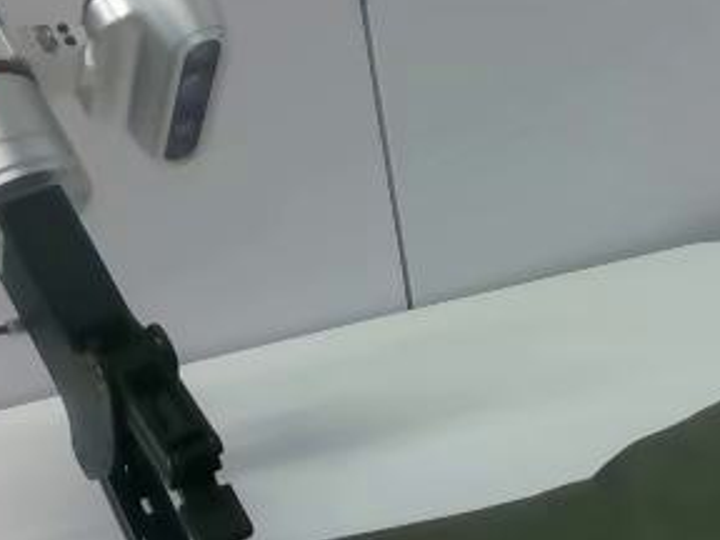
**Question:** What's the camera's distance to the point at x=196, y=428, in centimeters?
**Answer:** 53.3 centimeters

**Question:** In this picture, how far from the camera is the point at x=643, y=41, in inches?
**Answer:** 35.9 inches

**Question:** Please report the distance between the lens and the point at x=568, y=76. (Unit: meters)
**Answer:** 0.903 meters

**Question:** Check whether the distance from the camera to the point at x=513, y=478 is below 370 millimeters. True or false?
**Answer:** False

